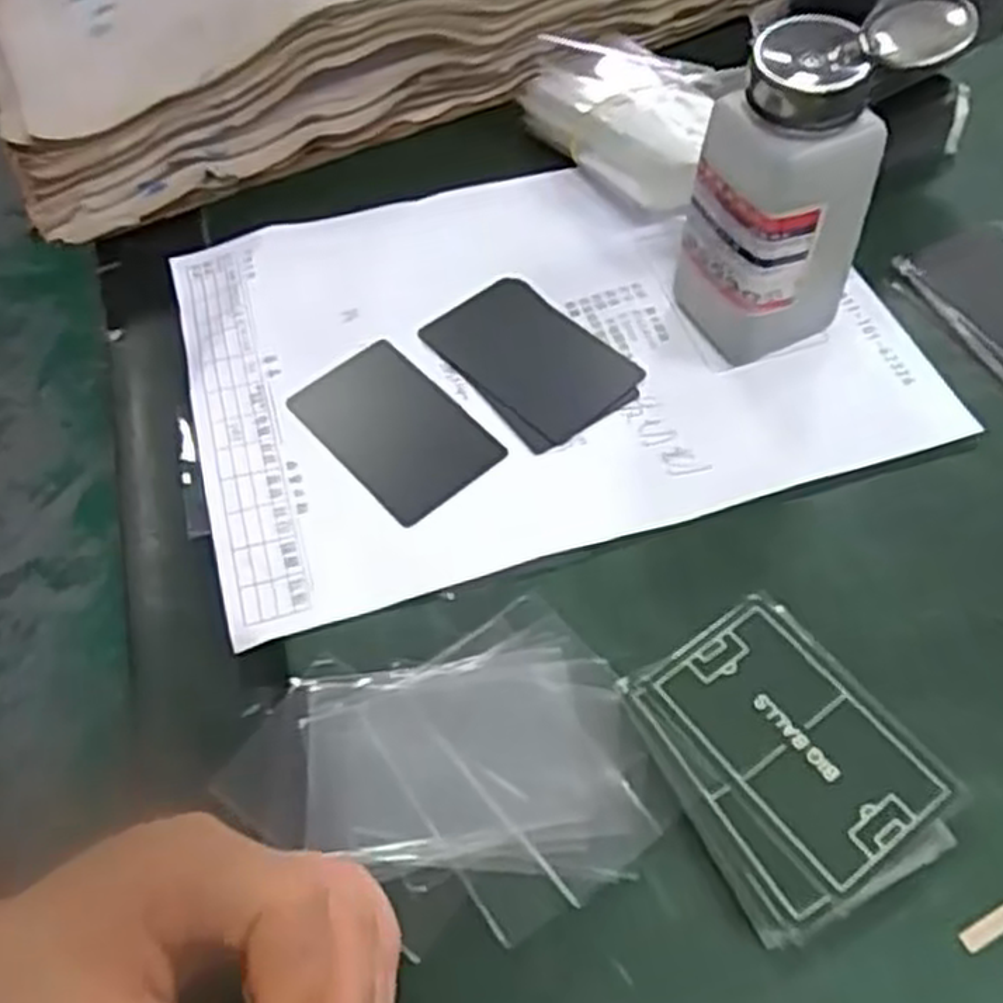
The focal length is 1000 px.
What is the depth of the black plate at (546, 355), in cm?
43.0
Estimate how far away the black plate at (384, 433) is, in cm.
41.4
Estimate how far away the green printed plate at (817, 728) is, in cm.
31.8
